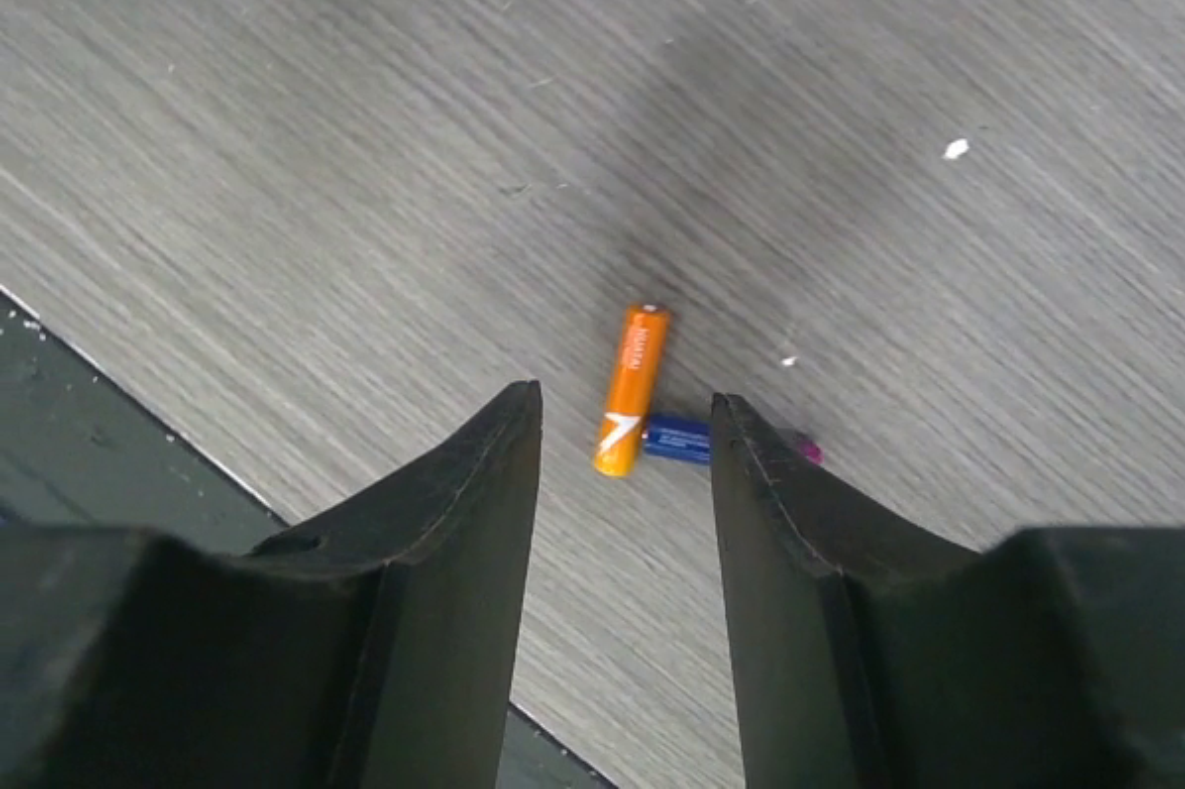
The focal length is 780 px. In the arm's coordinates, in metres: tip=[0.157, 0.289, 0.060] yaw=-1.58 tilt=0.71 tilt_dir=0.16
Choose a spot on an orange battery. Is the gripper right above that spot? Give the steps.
Orange battery: pixel (645, 334)
Where the gripper would land: (647, 360)
Gap right in the picture: about -0.001 m
Gap up in the picture: about 0.007 m
Picture right, in the arm's axes = (cos(yaw), sin(yaw)) = (cos(-1.58), sin(-1.58)) = (-0.009, -1.000)
Picture up, in the arm's axes = (-sin(yaw), cos(yaw)) = (1.000, -0.009)
Move = gap right * picture right + gap up * picture up = -0.001 * (-0.009, -1.000) + 0.007 * (1.000, -0.009) = (0.007, 0.001) m
Goal = tip + move = (0.157, 0.289) + (0.007, 0.001) = (0.164, 0.290) m
Distance to move = sqrt(0.007^2 + 0.001^2) = 0.007 m
Lined up (within 0.02 m)? 0.007 < 0.02, so yes
